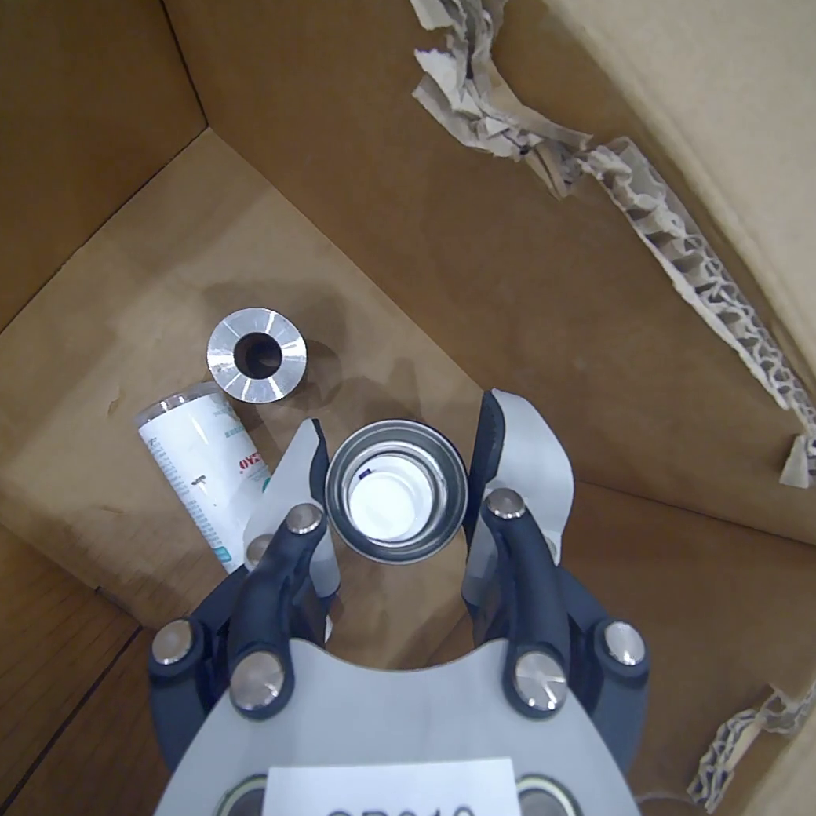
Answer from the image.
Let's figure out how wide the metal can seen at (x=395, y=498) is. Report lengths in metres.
~0.039 m

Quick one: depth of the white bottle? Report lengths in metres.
~0.170 m

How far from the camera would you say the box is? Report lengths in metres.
~0.177 m

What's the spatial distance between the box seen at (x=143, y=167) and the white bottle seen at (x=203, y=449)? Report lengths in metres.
~0.142 m

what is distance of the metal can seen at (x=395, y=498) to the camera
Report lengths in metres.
~0.103 m

